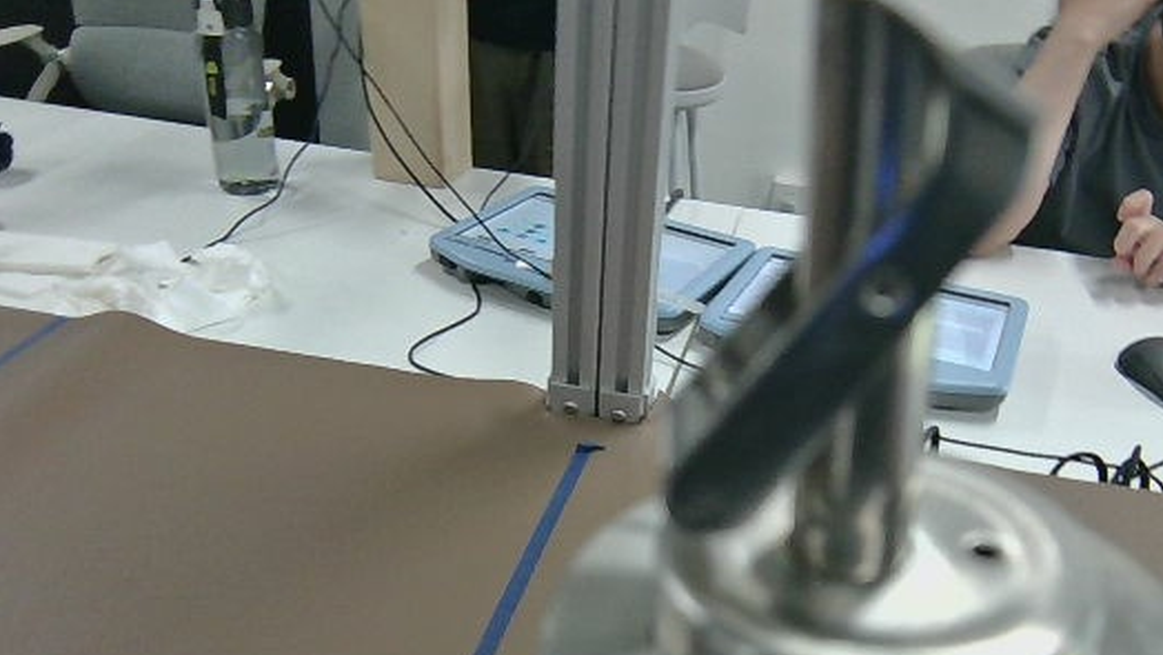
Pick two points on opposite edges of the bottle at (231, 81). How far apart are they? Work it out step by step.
Actual span ≈ 6.3 cm
Endpoints: (205, 86), (264, 76)
Apparent span = √((264 - 205)² + (86 - 76)²) = 60 px
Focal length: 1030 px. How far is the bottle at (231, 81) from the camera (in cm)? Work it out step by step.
Depth = focal length · actual span / apparent span = 1030 · 6.3 / 60 = 108.2 cm
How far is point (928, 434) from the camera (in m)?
0.877
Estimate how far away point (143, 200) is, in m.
1.174
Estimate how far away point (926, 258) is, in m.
0.134
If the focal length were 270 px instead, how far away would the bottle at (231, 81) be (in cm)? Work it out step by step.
Depth = focal length · actual span / apparent span = 270 · 6.3 / 60 = 28.4 cm
